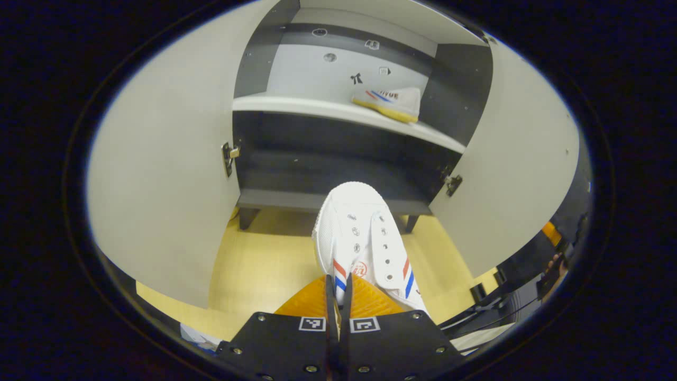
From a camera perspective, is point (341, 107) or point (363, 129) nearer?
point (341, 107)

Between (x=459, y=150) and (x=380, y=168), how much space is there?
20.6 centimetres

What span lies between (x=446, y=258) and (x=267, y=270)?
42.4 cm

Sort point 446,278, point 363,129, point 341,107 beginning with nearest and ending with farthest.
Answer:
point 341,107, point 446,278, point 363,129

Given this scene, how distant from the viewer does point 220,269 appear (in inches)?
8.98

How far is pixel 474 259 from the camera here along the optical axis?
20.0cm

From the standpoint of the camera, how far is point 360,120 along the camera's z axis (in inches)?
8.16

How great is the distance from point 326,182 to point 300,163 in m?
0.085

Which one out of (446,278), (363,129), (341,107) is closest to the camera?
(341,107)

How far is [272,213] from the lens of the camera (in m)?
0.371

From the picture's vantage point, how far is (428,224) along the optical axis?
1.474ft

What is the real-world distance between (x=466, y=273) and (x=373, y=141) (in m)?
0.508

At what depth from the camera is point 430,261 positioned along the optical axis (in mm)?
336

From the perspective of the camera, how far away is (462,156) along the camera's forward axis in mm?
260

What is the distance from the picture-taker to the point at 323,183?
0.992ft

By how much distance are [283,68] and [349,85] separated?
17.1cm

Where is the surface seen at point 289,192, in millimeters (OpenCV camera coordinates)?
(-78, 0, 263)

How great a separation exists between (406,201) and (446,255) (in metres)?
0.231

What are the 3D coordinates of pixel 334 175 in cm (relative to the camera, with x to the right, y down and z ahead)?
(-0.7, -3.7, 33.3)

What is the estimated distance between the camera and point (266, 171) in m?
0.300

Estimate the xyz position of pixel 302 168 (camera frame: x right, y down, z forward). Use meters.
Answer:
(-0.071, -0.056, 0.332)

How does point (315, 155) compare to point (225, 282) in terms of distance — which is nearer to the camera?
point (225, 282)
